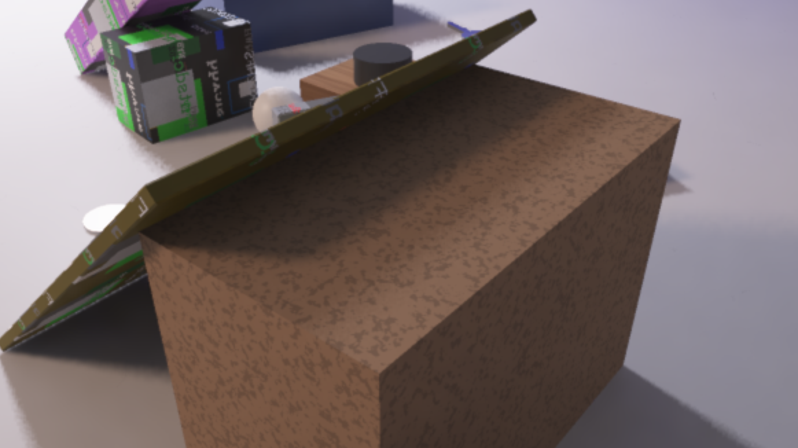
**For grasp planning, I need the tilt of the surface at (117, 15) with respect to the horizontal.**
Approximately 90 deg.

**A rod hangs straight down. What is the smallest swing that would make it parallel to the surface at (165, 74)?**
Approximately 0 deg.

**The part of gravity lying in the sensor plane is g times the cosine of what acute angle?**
Approximately 33 deg.

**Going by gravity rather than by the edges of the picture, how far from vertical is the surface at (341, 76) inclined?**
Approximately 90 deg.

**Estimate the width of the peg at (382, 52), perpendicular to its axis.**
Approximately 33mm.

